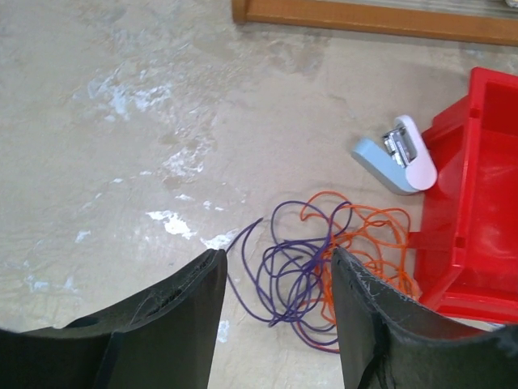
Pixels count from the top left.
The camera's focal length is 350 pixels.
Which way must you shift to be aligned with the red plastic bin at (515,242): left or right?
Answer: right
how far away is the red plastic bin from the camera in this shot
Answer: 311 millimeters
